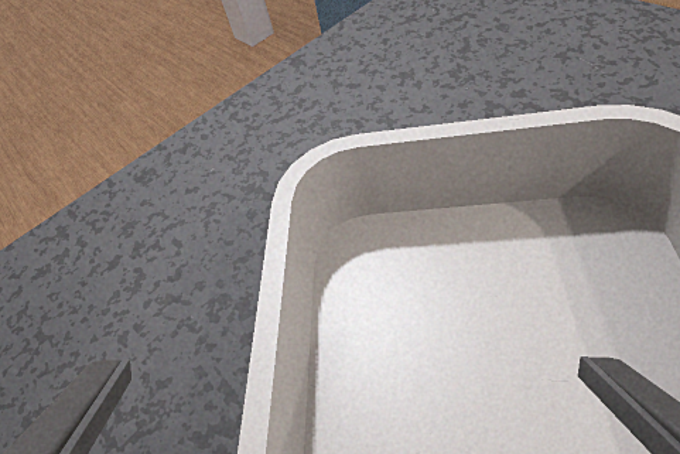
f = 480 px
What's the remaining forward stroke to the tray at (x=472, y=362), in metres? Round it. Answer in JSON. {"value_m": 0.07}
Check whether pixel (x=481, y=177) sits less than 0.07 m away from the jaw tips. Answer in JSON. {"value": false}
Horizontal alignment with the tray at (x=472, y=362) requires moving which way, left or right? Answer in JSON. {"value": "right"}
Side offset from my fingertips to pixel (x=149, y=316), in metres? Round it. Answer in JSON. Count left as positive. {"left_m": 0.08}
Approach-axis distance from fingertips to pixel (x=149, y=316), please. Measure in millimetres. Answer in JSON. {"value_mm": 116}
